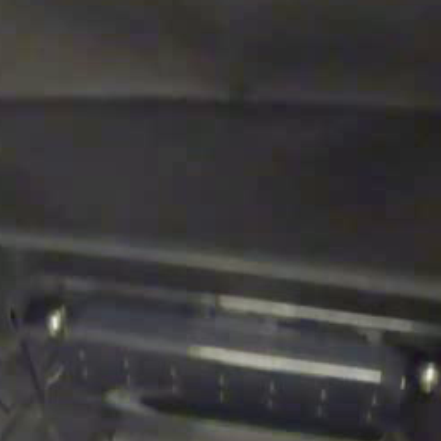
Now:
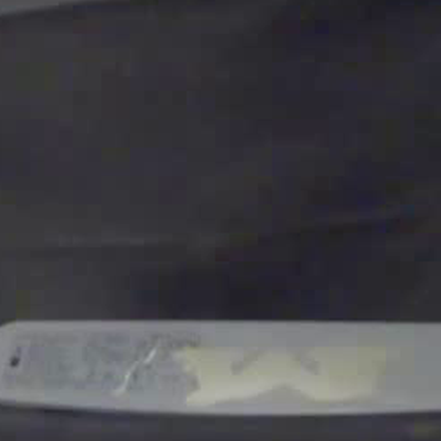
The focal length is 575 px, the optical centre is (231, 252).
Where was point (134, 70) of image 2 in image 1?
[198, 171]
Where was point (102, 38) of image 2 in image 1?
[172, 135]
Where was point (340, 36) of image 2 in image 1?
[407, 162]
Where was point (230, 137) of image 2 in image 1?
[283, 248]
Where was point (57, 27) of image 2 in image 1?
[130, 118]
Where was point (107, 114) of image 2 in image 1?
[166, 209]
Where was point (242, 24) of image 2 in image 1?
[311, 139]
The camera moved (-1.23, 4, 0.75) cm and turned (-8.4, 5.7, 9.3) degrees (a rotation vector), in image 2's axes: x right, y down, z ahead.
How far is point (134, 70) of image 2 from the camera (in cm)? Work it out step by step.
In image 1: (198, 171)
Lens distortion: too large to triangulate
Depth: about 49.8 cm
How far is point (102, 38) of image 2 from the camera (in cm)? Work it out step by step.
In image 1: (172, 135)
Lens distortion: too large to triangulate
Depth: about 46.8 cm
